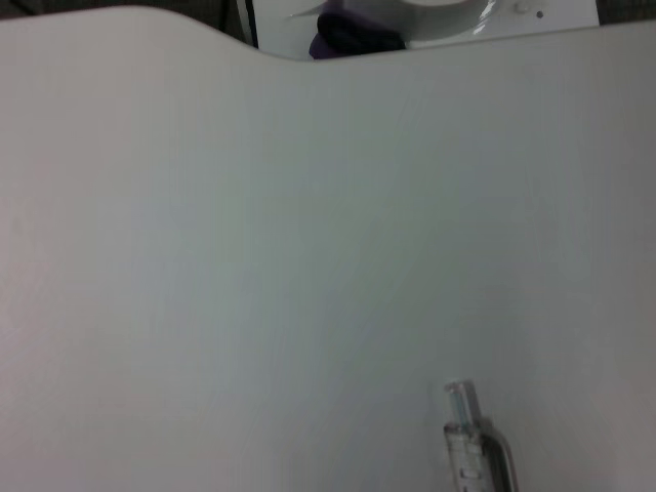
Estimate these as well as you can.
Camera-to-pixel x=372, y=172 range?
around 19.2 cm
Distance of pixel x=269, y=345 from the lens?
around 18.8 cm
From the camera's point of view, is pixel x=398, y=199 more than 9 cm away? Answer yes or no.
yes
